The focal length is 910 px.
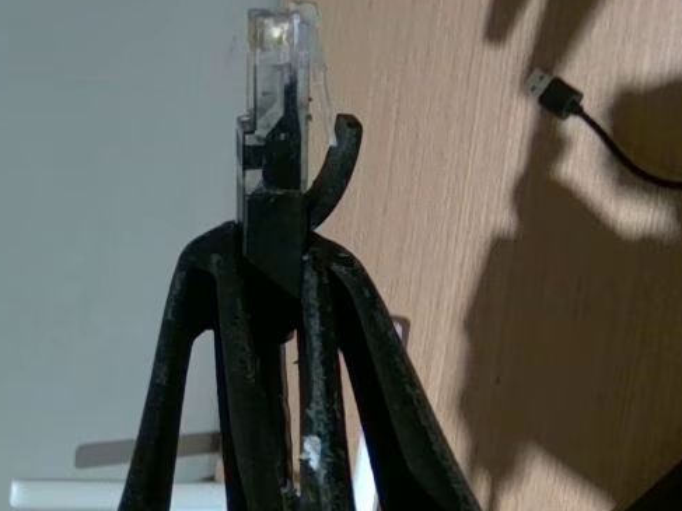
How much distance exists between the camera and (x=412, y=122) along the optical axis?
0.553 m

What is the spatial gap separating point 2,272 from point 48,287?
3.2 cm

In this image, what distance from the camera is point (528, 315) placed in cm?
49.3

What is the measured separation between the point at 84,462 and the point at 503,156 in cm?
30.1

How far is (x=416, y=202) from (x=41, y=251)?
218mm

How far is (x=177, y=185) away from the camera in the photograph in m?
0.577

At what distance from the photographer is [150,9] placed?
551mm

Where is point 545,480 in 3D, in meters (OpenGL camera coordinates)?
(0.101, -0.114, -0.479)

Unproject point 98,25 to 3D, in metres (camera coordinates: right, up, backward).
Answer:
(-0.141, 0.134, -0.523)

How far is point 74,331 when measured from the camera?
0.524 metres

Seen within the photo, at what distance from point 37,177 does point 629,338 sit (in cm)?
31.9

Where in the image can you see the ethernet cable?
(276,121)

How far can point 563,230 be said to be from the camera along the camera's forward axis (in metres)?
0.486

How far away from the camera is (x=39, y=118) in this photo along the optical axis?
0.497 meters

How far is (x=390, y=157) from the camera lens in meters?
0.561
